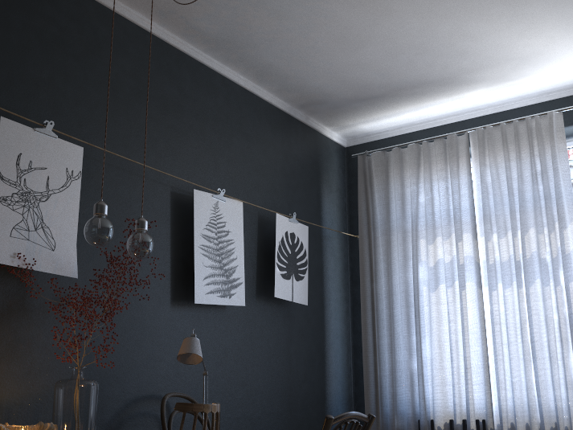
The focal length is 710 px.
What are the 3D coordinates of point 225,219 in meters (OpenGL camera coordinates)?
(-0.37, -0.02, -4.32)

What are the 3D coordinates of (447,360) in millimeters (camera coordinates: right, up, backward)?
(1125, -1018, -4973)

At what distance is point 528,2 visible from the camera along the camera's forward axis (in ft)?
13.0

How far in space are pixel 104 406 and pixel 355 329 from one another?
2552 millimetres

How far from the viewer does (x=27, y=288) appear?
3.20 meters

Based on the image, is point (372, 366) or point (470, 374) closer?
point (470, 374)

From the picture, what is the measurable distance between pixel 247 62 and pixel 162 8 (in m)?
0.78

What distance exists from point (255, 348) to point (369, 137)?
2185 millimetres

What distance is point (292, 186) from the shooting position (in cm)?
520

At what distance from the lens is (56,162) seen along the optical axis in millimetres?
3325

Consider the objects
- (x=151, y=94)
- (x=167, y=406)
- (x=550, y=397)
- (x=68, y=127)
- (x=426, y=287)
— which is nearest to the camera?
(x=68, y=127)

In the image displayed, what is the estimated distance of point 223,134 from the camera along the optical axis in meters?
4.59

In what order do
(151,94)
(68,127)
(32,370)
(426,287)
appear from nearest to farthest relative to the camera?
1. (32,370)
2. (68,127)
3. (151,94)
4. (426,287)

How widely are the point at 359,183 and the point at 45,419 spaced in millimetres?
3158

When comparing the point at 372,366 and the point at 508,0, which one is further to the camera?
the point at 372,366

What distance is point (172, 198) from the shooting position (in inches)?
161

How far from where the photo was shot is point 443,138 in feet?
17.5

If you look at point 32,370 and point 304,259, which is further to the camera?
point 304,259

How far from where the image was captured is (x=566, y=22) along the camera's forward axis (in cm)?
415

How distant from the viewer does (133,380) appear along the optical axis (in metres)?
3.64

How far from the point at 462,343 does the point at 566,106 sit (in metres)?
1.83

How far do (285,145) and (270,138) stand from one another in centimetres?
19

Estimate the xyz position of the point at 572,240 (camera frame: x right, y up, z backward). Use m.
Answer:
(1.87, -0.17, -4.63)
